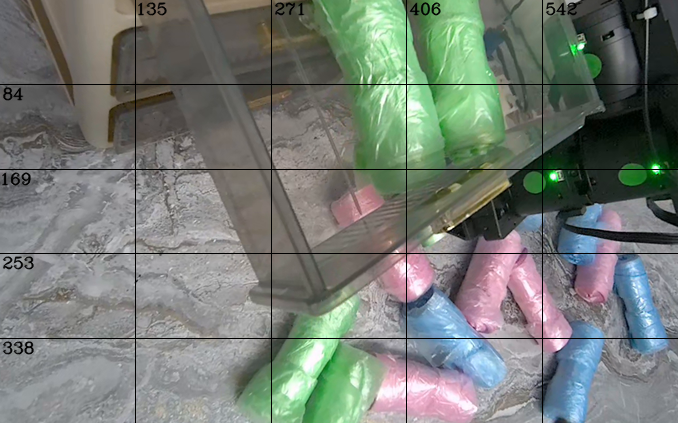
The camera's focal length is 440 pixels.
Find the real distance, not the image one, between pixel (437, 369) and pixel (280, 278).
27.4 centimeters
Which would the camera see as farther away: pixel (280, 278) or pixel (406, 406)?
pixel (406, 406)
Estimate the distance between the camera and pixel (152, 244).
31.2 centimeters
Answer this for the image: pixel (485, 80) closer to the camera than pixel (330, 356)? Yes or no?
yes
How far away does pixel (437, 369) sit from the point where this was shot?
37.9 centimeters
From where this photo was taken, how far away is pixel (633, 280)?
53.1 centimeters
